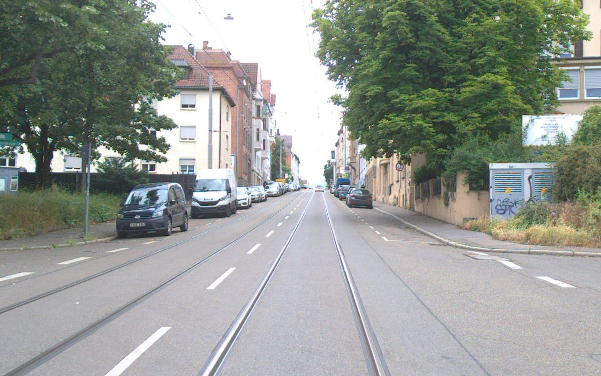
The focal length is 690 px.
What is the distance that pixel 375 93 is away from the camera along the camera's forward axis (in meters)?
31.3

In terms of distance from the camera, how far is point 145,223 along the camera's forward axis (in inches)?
916

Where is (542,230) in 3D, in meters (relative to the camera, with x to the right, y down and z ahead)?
(7.38, 1.24, 20.62)

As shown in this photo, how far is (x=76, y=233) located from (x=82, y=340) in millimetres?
17912

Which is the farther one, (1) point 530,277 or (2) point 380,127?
(2) point 380,127

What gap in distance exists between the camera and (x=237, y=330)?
7.76m

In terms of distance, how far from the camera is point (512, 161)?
27.0 meters

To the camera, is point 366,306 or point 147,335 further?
point 366,306

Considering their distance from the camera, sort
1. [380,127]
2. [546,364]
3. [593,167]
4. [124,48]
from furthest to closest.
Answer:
[380,127], [124,48], [593,167], [546,364]

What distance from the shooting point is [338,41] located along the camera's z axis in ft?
113

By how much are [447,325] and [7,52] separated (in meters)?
23.0

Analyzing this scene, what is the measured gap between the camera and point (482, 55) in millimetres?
30916

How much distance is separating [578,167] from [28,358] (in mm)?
20805

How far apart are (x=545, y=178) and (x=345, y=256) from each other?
1271 centimetres

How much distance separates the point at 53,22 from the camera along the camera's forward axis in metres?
16.6

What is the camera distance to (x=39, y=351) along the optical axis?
22.2 ft

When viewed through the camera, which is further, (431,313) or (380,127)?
(380,127)

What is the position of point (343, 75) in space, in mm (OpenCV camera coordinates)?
(2126, -5283, 33729)

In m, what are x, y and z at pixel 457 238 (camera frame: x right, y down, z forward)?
(5.21, 1.60, 22.52)

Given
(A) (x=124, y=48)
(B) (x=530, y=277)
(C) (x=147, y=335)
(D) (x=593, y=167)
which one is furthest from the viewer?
(A) (x=124, y=48)

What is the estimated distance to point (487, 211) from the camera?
28.0 metres

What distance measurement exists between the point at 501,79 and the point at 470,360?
25.3 meters

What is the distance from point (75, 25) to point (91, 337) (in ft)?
38.8
